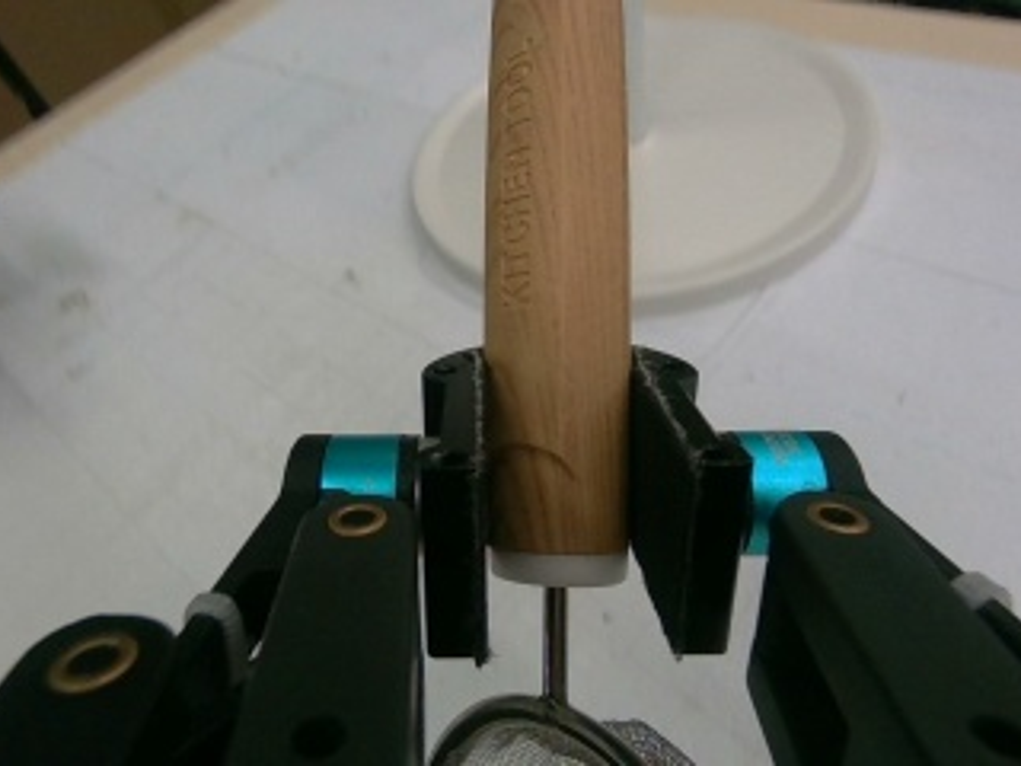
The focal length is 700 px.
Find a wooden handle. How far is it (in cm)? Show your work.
Location: (559, 320)
Endpoints: (486, 280), (626, 280)
Size in pixels = 626 - 486 = 140 px
Actual size ≈ 2.0 cm
Distance from the camera = focal length · actual size / size in pixels = 700 · 2.0 / 140 = 10.0 cm
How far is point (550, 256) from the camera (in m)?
0.099
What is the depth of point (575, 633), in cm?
20.1
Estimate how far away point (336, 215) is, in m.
0.348
